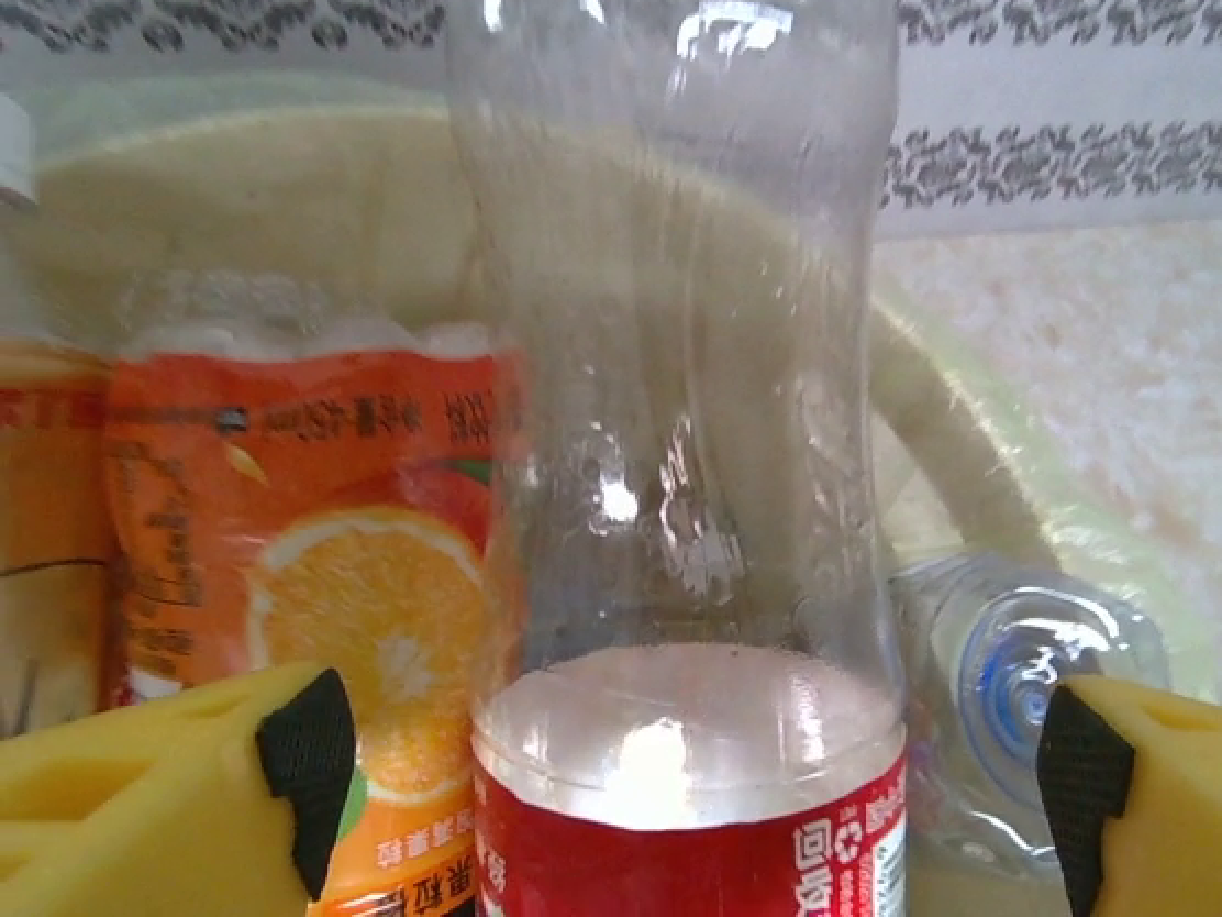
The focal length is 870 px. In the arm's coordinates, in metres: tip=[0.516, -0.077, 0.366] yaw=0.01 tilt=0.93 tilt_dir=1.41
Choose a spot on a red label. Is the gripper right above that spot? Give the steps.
Red label: at (660, 858)
Where the gripper would land: (670, 724)
Gap right in the picture ≈ -0.001 m
Gap up in the picture ≈ -0.014 m
Picture right, in the arm's axes = (cos(yaw), sin(yaw)) = (cos(0.01), sin(0.01)) = (1.000, 0.010)
Picture up, in the arm's axes = (-sin(yaw), cos(yaw)) = (-0.010, 1.000)
Move = gap right · picture right + gap up · picture up = -0.001 · (1.000, 0.010) + (-0.014) · (-0.010, 1.000) = (-0.001, -0.014) m
Goal = tip + move = (0.516, -0.077) + (-0.001, -0.014) = (0.515, -0.091) m
Length of the move = √((-0.001)² + (-0.014)²) = 0.014 m
Lined up (within 0.02 m)? 0.014 < 0.02, so yes
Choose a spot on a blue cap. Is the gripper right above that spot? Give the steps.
Blue cap: at (1001, 687)
Where the gripper would land: (670, 724)
Gap right in the picture ≈ 0.056 m
Gap up in the picture ≈ 0.008 m
Picture right, in the arm's axes = (cos(yaw), sin(yaw)) = (cos(0.01), sin(0.01)) = (1.000, 0.010)
Picture up, in the arm's axes = (-sin(yaw), cos(yaw)) = (-0.010, 1.000)
Move = gap right · picture right + gap up · picture up = 0.056 · (1.000, 0.010) + 0.008 · (-0.010, 1.000) = (0.056, 0.009) m
Goal = tip + move = (0.516, -0.077) + (0.056, 0.009) = (0.572, -0.068) m
Length of the move = √(0.056² + 0.009²) = 0.057 m
Lined up (within 0.02 m)? 0.057 ≥ 0.02, so no
